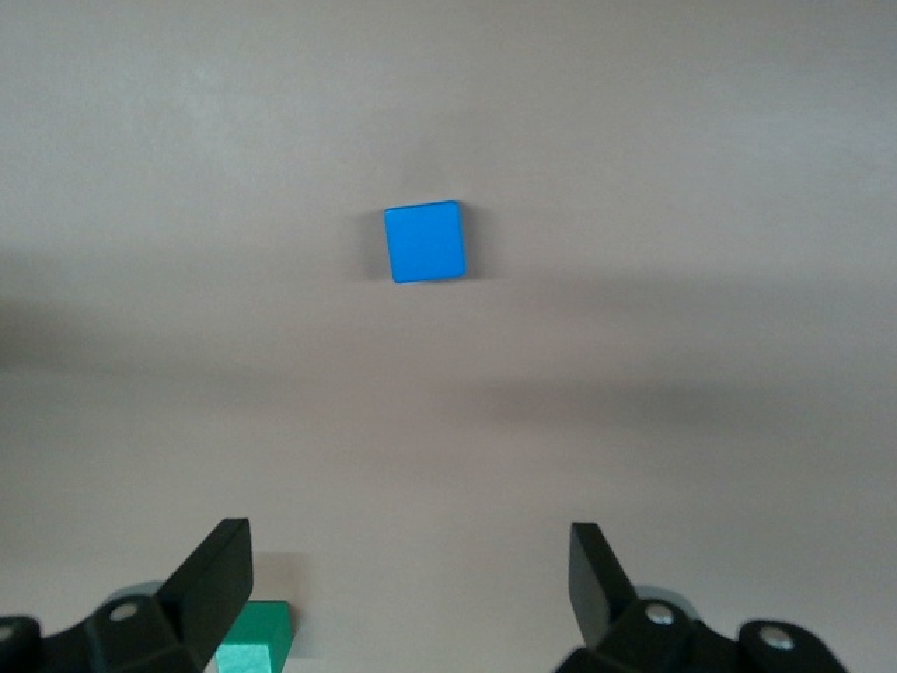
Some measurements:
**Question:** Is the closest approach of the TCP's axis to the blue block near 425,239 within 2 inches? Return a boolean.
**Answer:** False

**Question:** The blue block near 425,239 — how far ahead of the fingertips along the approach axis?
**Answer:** 8.1 inches.

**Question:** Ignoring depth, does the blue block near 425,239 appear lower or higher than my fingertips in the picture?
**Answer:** Higher.

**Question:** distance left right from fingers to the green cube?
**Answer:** 5.9 inches left.

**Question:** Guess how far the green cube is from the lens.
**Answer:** 17.9 inches.

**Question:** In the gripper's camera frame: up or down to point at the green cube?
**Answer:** Down.

